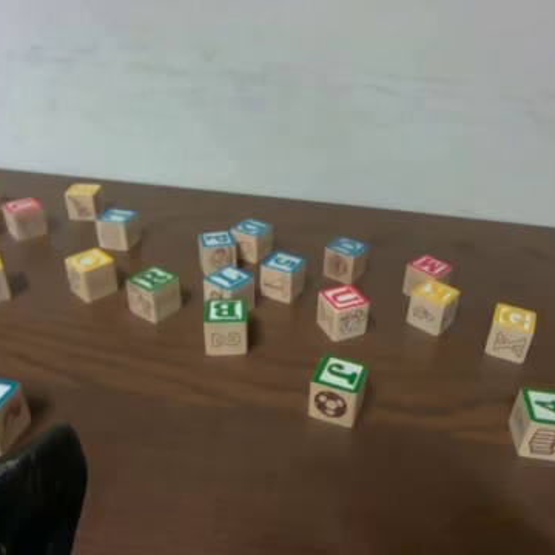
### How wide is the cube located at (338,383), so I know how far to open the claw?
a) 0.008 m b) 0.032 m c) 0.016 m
b

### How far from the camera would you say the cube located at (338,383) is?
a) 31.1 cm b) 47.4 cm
a

